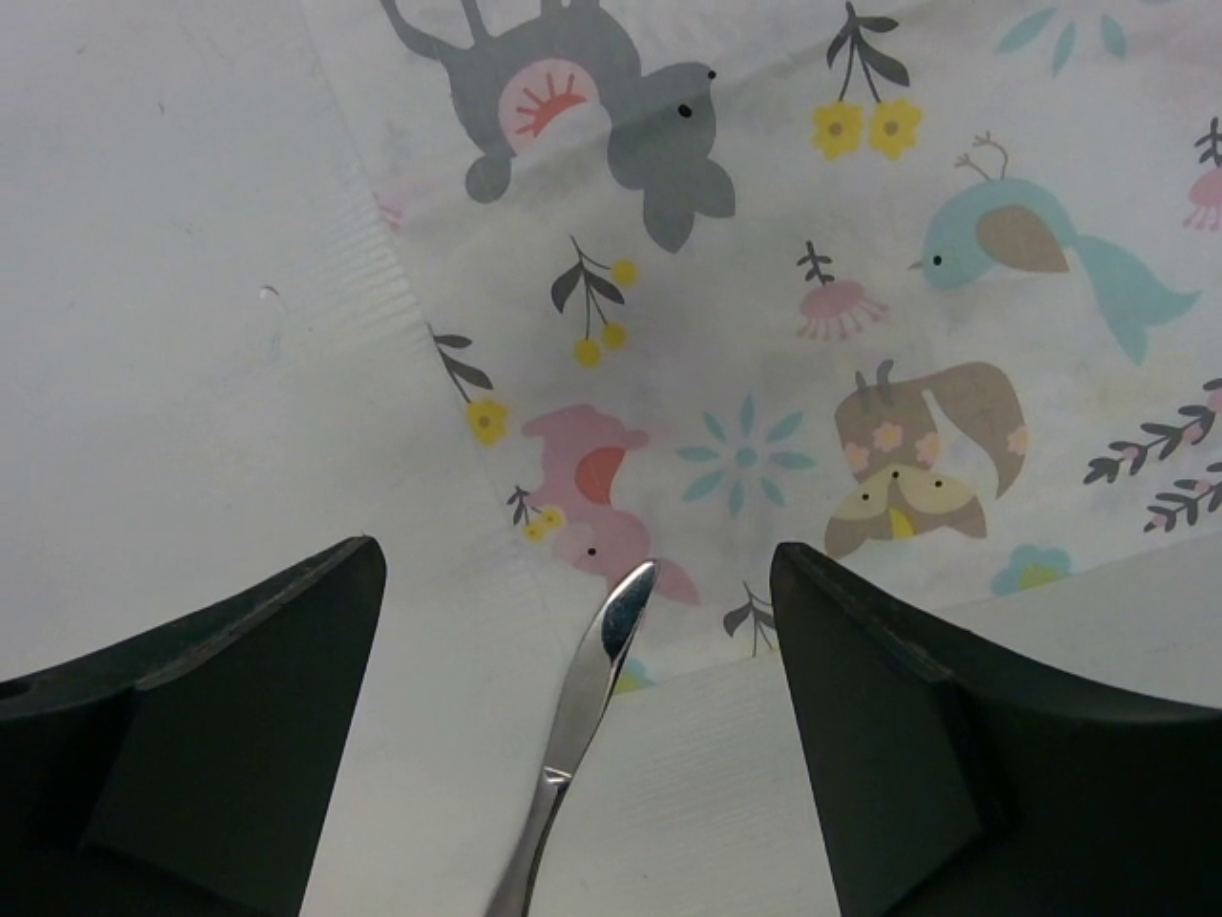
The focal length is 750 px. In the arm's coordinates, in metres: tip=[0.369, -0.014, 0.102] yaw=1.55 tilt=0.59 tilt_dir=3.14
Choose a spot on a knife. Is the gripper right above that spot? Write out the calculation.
Knife: at (575, 736)
Where the gripper would land: (589, 450)
Gap right in the picture ~ -0.006 m
Gap up in the picture ~ -0.106 m
Picture right, in the arm's axes = (cos(yaw), sin(yaw)) = (cos(1.55), sin(1.55)) = (0.021, 1.000)
Picture up, in the arm's axes = (-sin(yaw), cos(yaw)) = (-1.000, 0.021)
Move = gap right * picture right + gap up * picture up = -0.006 * (0.021, 1.000) + (-0.106) * (-1.000, 0.021) = (0.106, -0.008) m
Goal = tip + move = (0.369, -0.014) + (0.106, -0.008) = (0.475, -0.022) m
Distance to move = sqrt(0.106**2 + (-0.008)**2) = 0.106 m
Lined up (within 0.02 m)? 0.106 >= 0.02, so no
